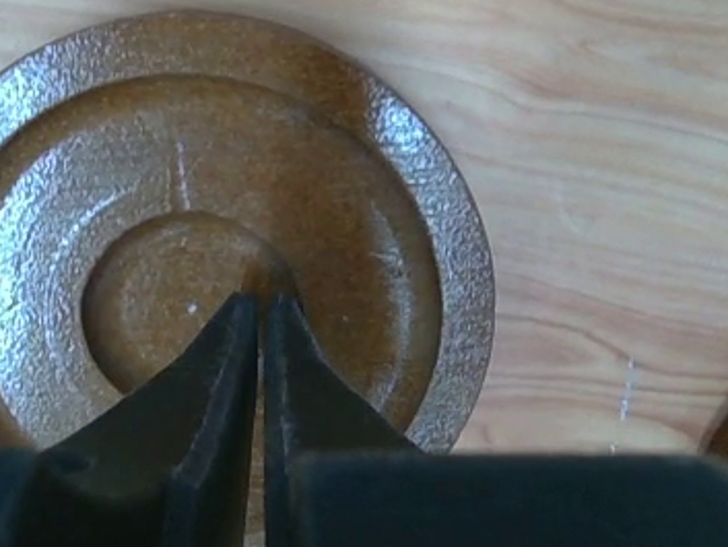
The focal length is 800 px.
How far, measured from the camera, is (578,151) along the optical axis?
152 mm

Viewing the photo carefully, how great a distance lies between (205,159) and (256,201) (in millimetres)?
12

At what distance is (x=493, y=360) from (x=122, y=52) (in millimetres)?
93

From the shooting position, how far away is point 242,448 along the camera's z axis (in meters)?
0.083

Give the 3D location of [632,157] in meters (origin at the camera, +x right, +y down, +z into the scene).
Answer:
(0.050, -0.022, 0.153)

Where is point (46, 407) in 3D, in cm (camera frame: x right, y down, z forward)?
(-6.2, 2.6, 15.3)

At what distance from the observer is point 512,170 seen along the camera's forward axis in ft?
0.498

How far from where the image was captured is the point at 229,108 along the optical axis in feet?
0.452

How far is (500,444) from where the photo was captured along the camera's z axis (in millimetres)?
172

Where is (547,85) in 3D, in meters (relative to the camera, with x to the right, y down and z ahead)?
(0.033, -0.034, 0.147)

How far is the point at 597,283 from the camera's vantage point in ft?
0.531

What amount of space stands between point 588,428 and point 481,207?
0.054m

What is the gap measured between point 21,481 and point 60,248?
0.118m

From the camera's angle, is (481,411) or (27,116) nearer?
(27,116)

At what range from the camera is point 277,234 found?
5.76 inches

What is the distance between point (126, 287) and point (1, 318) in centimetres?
2.5

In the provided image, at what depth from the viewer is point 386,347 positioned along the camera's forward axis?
6.08 inches

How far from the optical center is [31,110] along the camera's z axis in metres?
0.134

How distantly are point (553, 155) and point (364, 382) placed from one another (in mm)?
56

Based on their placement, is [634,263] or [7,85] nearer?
[7,85]
